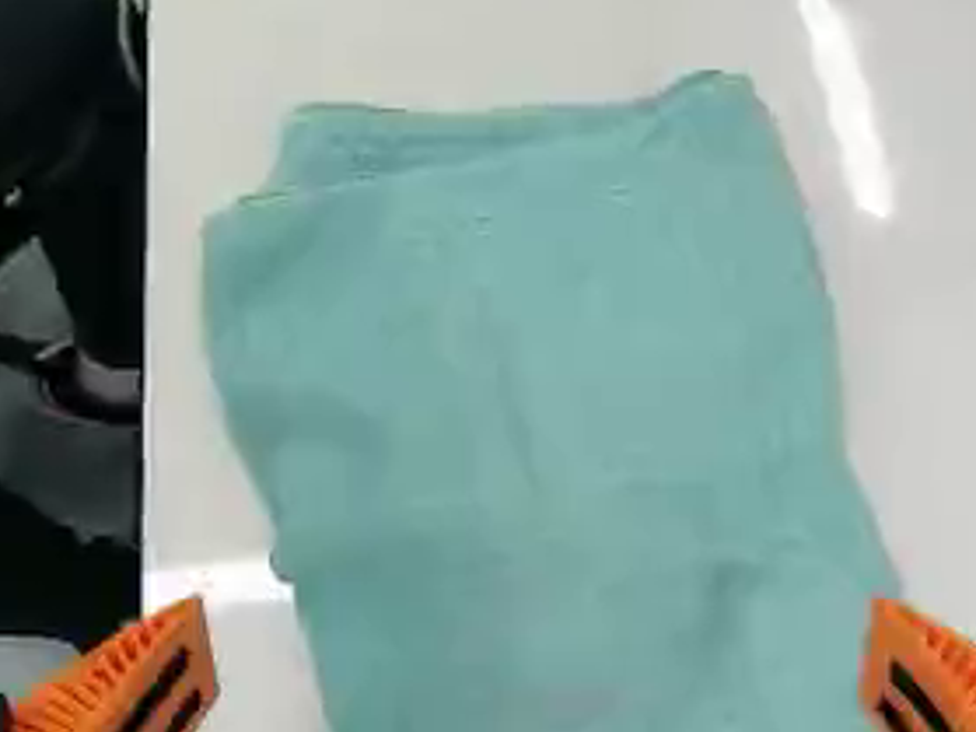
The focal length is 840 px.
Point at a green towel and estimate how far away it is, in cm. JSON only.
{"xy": [543, 443], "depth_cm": 24.0}
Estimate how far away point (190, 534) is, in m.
0.25
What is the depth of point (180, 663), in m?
0.17
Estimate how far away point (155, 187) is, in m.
0.30
